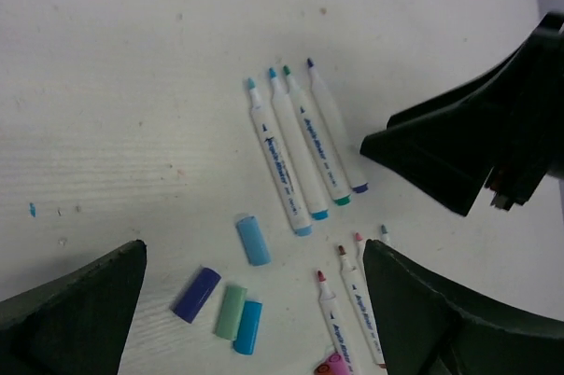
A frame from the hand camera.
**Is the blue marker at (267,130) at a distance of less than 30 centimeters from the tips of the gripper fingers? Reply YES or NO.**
YES.

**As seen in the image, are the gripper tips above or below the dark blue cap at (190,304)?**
Above.

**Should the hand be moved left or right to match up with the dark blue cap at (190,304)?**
Left.

